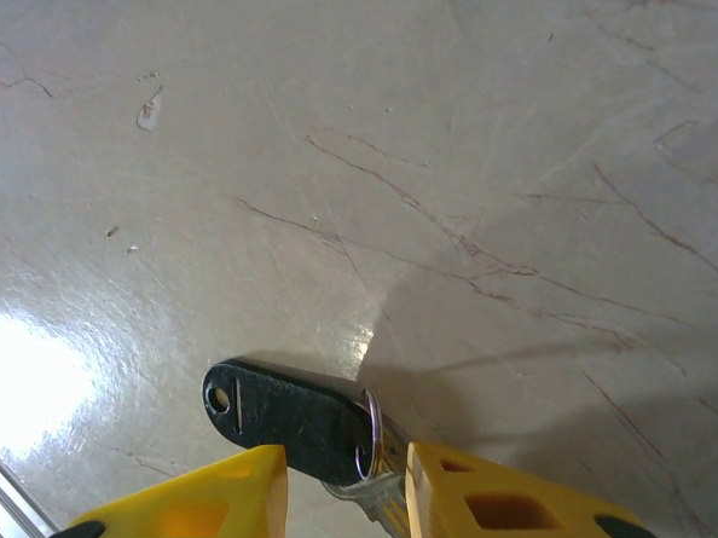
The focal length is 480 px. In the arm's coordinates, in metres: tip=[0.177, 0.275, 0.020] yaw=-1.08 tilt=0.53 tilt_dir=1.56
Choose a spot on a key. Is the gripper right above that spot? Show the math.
Key: at (284, 417)
Where the gripper would land: (361, 452)
Offset right in the image ≈ -0.020 m
Offset up in the image ≈ 0.003 m
Image right, in the arm's axes = (cos(yaw), sin(yaw)) = (cos(-1.08), sin(-1.08)) = (0.471, -0.882)
Image up, in the arm's axes = (-sin(yaw), cos(yaw)) = (0.882, 0.471)
Move = offset right · image right + offset up · image up = -0.020 · (0.471, -0.882) + 0.003 · (0.882, 0.471) = (-0.007, 0.019) m
New position = tip + move = (0.177, 0.275) + (-0.007, 0.019) = (0.170, 0.294) m
Length of the move = √((-0.007)² + 0.019²) = 0.02025 m
Lined up (within 0.02 m)? 0.02025 ≥ 0.02, so no
